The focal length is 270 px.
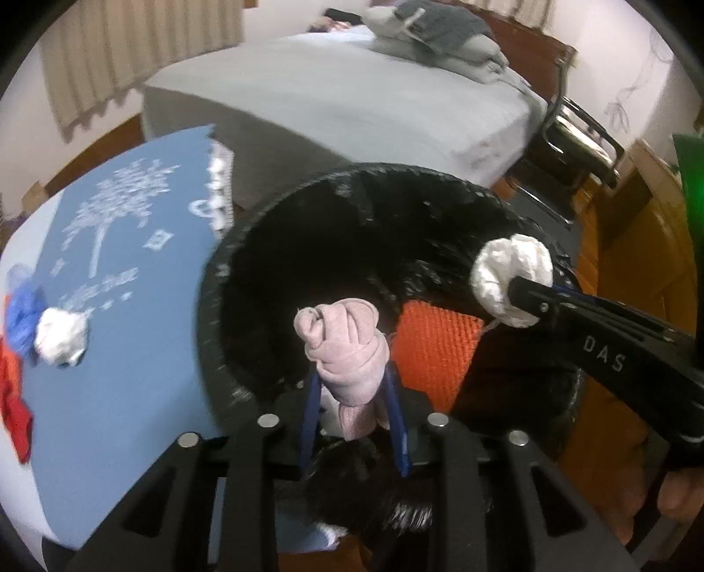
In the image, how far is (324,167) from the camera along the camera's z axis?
1.529 feet

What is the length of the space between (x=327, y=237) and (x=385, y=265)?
8.7 cm

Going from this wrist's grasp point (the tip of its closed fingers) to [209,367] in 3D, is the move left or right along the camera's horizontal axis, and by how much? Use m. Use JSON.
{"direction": "left", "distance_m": 0.089}

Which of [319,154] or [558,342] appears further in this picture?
[319,154]

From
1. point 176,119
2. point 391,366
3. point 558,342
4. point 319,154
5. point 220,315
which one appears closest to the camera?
point 391,366

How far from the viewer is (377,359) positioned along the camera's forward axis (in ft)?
0.371

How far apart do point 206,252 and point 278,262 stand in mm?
71

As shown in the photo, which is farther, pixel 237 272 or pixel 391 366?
pixel 237 272

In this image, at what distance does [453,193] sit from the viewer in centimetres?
27.4

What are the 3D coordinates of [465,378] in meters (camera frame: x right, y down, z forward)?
(0.122, 0.085, 0.266)

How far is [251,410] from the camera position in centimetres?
13.4

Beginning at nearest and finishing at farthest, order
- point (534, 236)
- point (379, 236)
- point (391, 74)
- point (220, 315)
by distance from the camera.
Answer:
point (220, 315) → point (534, 236) → point (379, 236) → point (391, 74)

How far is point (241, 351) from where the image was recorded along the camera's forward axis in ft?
0.572

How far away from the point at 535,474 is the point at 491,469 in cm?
1.6

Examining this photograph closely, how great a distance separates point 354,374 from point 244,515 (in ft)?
0.237

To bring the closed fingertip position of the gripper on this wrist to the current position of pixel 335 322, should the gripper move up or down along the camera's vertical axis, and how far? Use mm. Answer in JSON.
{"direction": "up", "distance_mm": 25}

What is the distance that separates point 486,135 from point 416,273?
1.774 ft

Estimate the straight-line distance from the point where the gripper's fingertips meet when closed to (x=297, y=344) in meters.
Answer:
0.154

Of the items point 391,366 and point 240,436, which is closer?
point 240,436

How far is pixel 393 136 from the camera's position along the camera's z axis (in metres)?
0.428

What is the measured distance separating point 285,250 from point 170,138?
32.8 centimetres

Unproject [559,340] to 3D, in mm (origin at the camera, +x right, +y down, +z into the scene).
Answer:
(189, 37, 191)

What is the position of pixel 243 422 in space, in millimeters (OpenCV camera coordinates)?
(-60, 67, 129)

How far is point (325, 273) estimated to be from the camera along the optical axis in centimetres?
28.9

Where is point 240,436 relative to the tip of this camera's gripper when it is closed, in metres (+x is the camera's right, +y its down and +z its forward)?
(-0.033, 0.006, -0.062)

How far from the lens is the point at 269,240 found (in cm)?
22.7

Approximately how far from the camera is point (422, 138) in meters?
0.429
